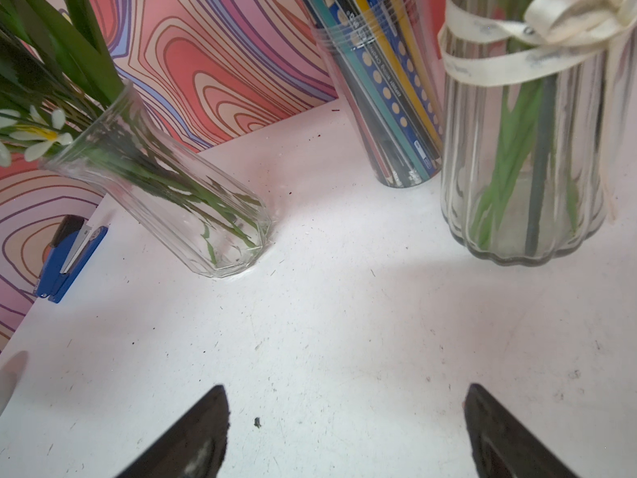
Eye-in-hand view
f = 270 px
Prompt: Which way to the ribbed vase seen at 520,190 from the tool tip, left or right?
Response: From what I can see, right.

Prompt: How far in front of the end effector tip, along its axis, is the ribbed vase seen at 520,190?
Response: That'd be 3.4 inches.

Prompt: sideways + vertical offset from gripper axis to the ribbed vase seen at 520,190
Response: You'd move 3.7 inches right and 1.8 inches up.

